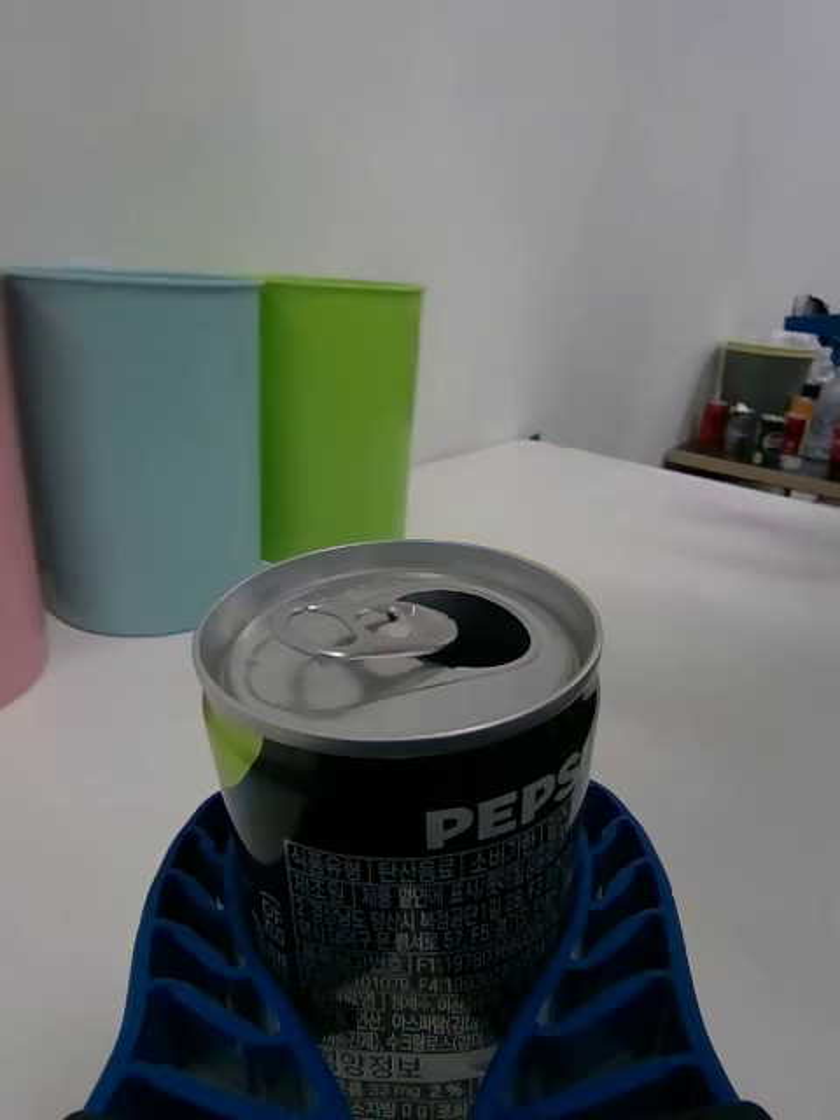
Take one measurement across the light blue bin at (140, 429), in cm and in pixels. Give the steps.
True size ≈ 22.5 cm
Edges: (132, 273), (132, 634)
Size in the image = 634 - 273 = 361 px
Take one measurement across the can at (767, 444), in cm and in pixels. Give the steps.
True size ≈ 11.2 cm
Edges: (764, 464), (774, 414)
Size in the image = √((774 - 764)² + (464 - 414)²) = 51 px
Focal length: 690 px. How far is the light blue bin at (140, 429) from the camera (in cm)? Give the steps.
Depth = focal length · true size / size in the image = 690 · 22.5 / 361 = 43.0 cm
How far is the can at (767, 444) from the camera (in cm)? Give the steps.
Depth = focal length · true size / size in the image = 690 · 11.2 / 51 = 151.5 cm
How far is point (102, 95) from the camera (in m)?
0.470
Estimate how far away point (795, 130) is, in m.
1.549
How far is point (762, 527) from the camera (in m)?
0.746
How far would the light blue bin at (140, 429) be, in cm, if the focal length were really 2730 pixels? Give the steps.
Depth = focal length · true size / size in the image = 2730 · 22.5 / 361 = 170.2 cm
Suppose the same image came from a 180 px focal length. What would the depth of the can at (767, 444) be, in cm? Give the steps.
Depth = focal length · true size / size in the image = 180 · 11.2 / 51 = 39.5 cm
